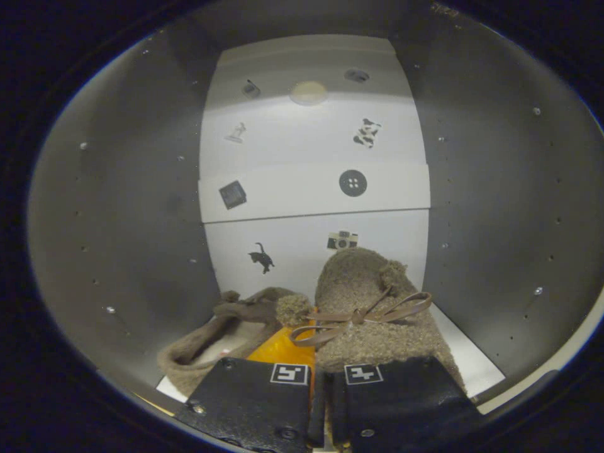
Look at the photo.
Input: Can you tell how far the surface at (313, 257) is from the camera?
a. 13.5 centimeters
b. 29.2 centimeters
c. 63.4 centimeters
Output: b.
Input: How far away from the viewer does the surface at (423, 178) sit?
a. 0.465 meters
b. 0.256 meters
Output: b.
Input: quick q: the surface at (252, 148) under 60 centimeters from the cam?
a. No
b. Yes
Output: b.
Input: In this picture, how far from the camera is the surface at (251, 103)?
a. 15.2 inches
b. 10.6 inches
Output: b.
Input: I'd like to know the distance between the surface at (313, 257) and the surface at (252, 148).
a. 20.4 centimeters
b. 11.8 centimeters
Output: a.
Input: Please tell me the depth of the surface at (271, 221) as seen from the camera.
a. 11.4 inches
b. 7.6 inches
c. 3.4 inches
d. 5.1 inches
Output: a.
